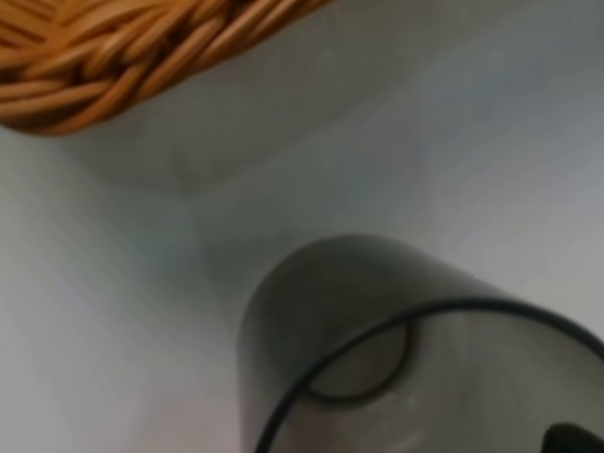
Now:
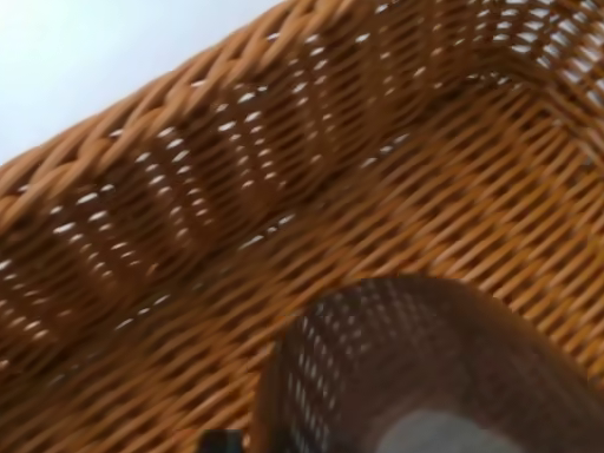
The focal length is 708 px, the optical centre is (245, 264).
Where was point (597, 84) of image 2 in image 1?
out of view
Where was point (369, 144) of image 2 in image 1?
out of view
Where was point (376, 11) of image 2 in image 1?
out of view
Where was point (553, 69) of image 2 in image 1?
out of view
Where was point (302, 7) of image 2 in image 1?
out of view
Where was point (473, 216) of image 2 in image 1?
out of view
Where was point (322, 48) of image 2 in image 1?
out of view
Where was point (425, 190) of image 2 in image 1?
out of view
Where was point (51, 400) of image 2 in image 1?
out of view
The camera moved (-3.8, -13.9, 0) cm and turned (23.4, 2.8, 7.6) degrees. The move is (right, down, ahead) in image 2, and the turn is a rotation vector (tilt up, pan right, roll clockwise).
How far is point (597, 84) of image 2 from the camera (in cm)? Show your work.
Match in image 1: out of view, so can't triangulate
Depth ≈ 23.0 cm
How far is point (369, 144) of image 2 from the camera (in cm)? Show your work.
Match in image 1: out of view, so can't triangulate
Depth ≈ 22.8 cm
